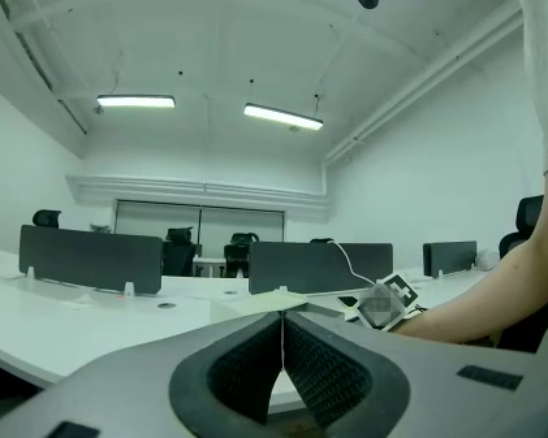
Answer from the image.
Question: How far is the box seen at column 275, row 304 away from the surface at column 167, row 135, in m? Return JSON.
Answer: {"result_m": 4.187}

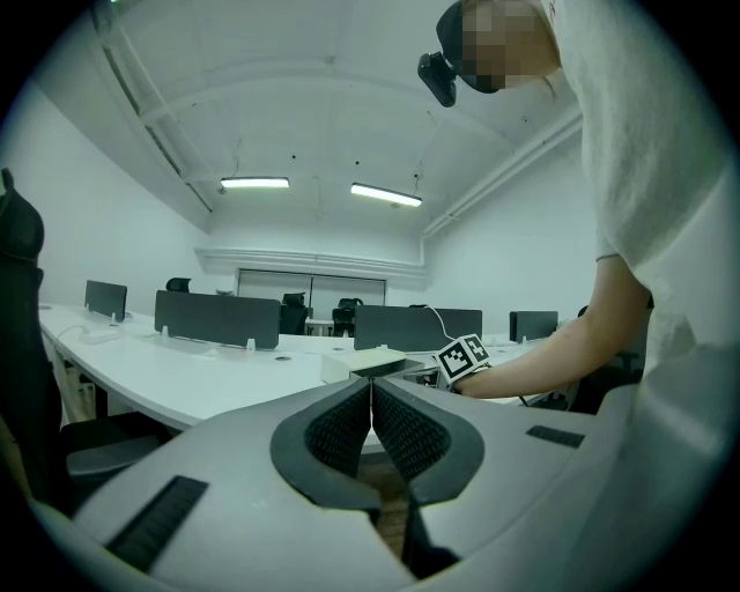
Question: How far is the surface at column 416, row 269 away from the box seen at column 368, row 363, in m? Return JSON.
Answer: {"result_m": 3.782}

